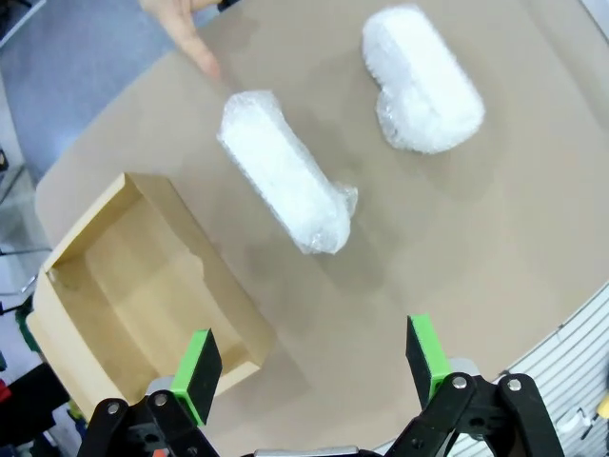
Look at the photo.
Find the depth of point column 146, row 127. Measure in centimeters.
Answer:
40.1 cm.
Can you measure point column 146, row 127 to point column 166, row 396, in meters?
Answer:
0.397 m.
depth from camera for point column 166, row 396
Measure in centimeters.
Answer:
9.3 cm.
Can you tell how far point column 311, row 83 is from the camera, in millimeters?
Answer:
377 mm.
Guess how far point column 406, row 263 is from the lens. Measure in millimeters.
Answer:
386 mm.
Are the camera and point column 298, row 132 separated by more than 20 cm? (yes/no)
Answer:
Yes.
